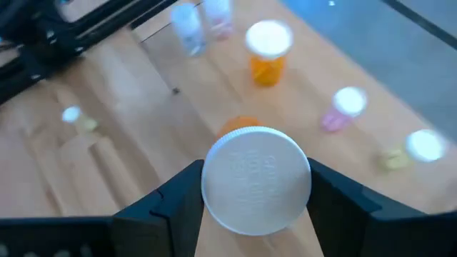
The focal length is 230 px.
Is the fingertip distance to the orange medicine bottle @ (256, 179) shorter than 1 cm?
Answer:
No
